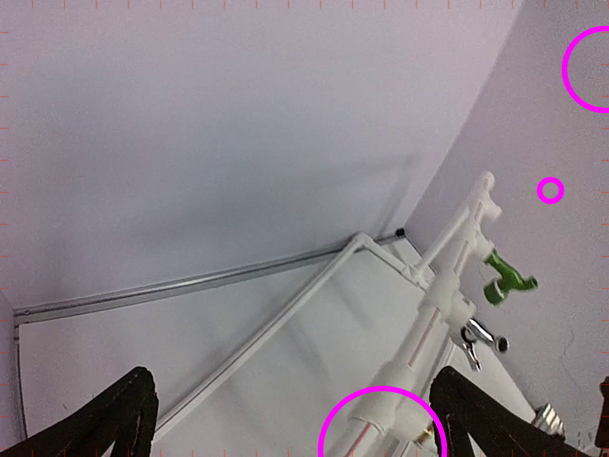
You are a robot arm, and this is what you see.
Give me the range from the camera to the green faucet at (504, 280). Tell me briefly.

421 mm.

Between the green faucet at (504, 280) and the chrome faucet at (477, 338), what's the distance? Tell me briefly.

Best guess: 151 mm.

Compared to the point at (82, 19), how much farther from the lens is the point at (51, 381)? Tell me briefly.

Roughly 168 mm farther from the camera.

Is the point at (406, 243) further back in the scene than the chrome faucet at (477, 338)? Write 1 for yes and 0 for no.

1

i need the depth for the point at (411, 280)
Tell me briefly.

It's roughly 884 mm from the lens.

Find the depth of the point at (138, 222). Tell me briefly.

556 mm.

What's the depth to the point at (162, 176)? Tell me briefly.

About 516 mm from the camera.

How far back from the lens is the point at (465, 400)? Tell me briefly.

The camera is 71 mm from the point at (465, 400).

